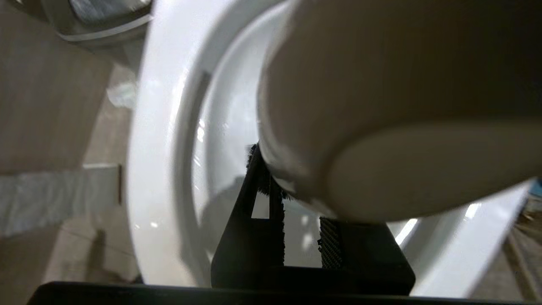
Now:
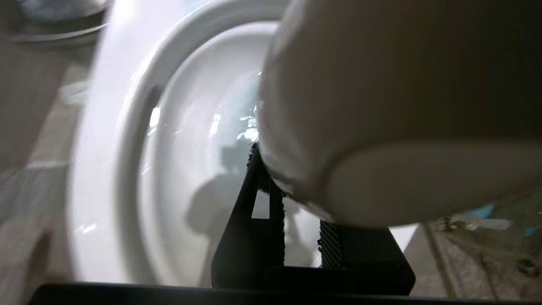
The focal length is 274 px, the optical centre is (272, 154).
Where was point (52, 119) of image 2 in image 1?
[101, 121]
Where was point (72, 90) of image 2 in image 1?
[119, 91]
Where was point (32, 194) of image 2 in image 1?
[88, 193]
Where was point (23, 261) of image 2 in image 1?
[83, 257]
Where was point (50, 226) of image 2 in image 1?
[102, 226]
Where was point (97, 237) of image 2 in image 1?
[158, 233]
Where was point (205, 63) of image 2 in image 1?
[253, 47]
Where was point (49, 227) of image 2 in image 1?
[102, 227]
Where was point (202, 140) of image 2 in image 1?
[251, 130]
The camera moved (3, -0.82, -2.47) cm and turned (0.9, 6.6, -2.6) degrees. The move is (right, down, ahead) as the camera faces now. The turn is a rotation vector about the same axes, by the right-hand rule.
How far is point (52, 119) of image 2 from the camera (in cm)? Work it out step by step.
Same point in image 1: (101, 121)
Lens distortion: small
With the camera's turn undone = (101, 121) rotated by (-0.9, -6.6, 2.6) degrees = (56, 114)
Disparity in y = 114 − 119 = -5 px, too small to triangulate
Depth ≈ 64.1 cm
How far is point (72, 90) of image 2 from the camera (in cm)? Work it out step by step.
Same point in image 1: (119, 91)
Lens distortion: small
With the camera's turn undone = (119, 91) rotated by (-0.9, -6.6, 2.6) degrees = (79, 83)
Disparity in x = 79 − 72 = 7 px, too small to triangulate
Depth ≈ 63.1 cm
